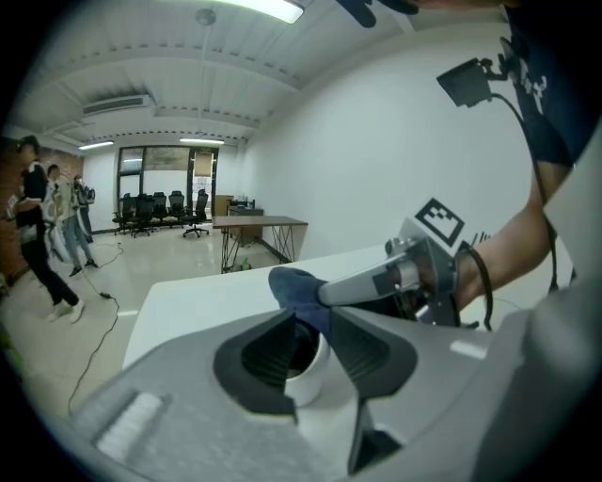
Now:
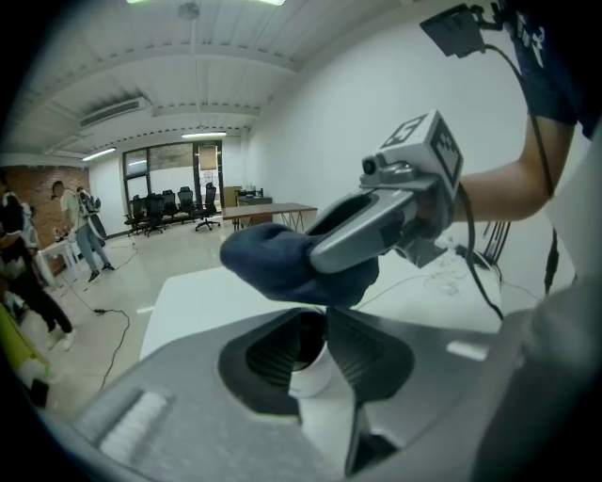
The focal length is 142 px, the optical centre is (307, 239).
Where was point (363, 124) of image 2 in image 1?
[357, 146]
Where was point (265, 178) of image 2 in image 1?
[258, 190]
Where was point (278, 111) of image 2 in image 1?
[277, 126]
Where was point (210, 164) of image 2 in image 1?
[204, 170]
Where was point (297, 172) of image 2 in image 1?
[290, 187]
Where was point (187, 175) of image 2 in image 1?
[181, 179]
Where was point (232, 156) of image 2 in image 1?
[227, 165]
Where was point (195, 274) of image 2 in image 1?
[183, 281]
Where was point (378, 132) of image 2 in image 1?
[370, 154]
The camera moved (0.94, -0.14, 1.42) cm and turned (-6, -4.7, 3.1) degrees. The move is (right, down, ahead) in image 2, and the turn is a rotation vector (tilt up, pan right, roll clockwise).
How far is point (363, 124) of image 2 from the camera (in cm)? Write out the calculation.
Match in image 1: (357, 146)
Lens distortion: too large to triangulate
Depth ≈ 92.2 cm
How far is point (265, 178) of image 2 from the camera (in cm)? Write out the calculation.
Match in image 1: (258, 190)
Lens distortion: small
Corrected for the turn = (258, 190) rotated by (6, 4.7, -3.1) degrees = (266, 177)
Parallax in x = 266 - 265 = 1 px, too small to triangulate
Depth ≈ 282.4 cm
